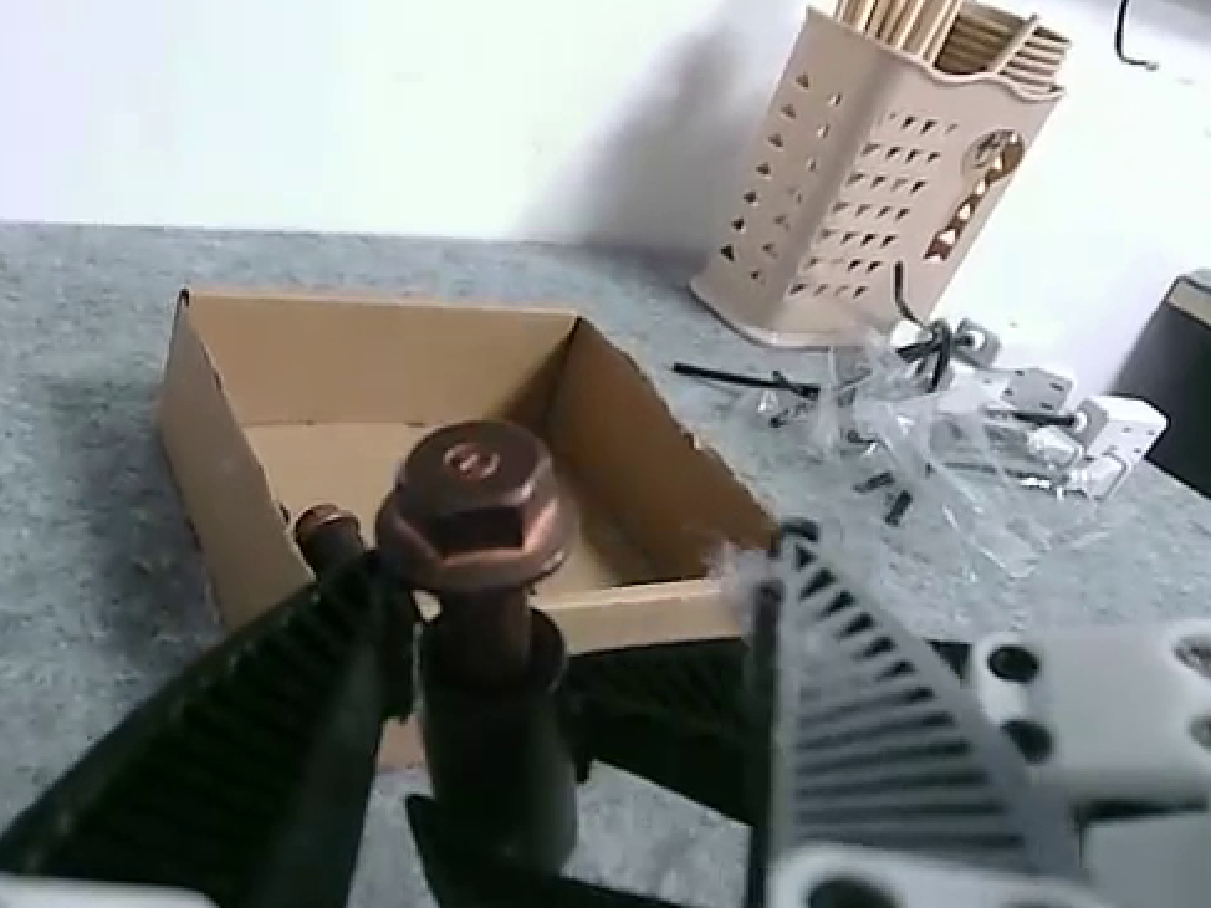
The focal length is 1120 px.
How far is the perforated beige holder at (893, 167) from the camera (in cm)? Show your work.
Physical size ≈ 15.0 cm
Opposite edges: (812, 341), (930, 64)
Size in the image = sqrt((930 - 812)^2 + (341 - 64)^2) = 301 px
Distance = focal length * physical size / size in the image = 1120 * 15.0 / 301 = 55.8 cm
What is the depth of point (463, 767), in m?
0.125
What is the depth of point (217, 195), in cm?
49.7
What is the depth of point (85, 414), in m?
0.357
